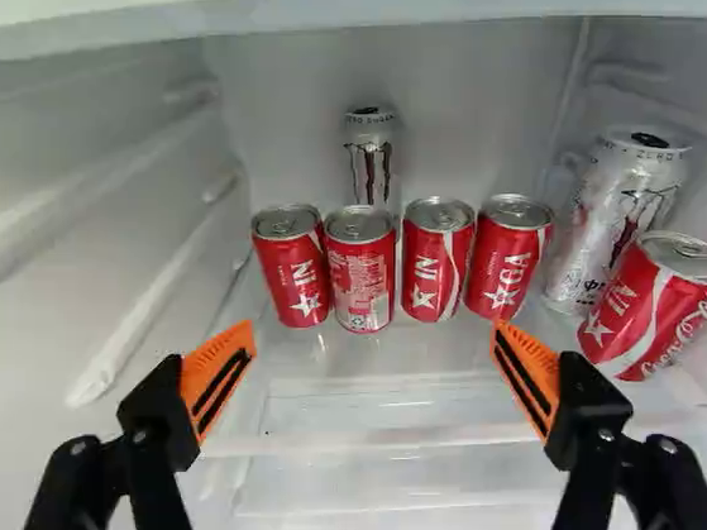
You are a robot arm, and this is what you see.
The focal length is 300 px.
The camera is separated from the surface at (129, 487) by 9.2 centimeters.
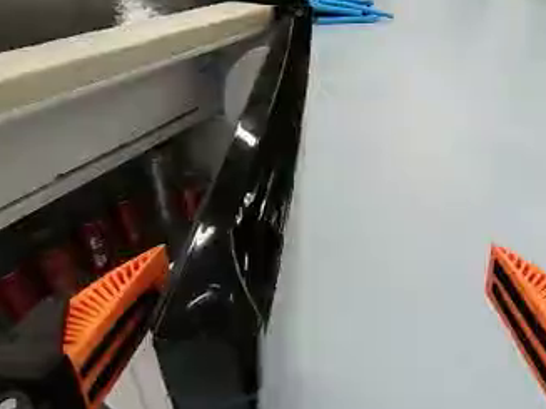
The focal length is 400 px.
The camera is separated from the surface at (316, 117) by 187.8 centimeters.
